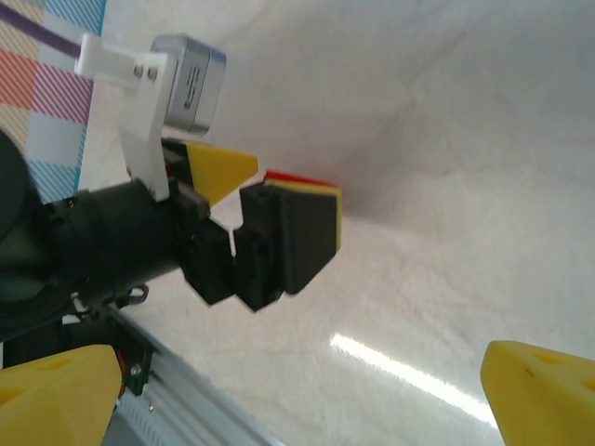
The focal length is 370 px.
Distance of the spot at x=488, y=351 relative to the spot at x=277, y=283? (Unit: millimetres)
118
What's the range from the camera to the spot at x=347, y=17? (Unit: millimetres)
290
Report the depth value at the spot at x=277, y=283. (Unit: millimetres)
194
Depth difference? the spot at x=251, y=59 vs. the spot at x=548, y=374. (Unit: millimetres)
295
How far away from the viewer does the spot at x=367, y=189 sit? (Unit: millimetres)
267
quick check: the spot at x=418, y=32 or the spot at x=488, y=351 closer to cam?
spot at x=488, y=351
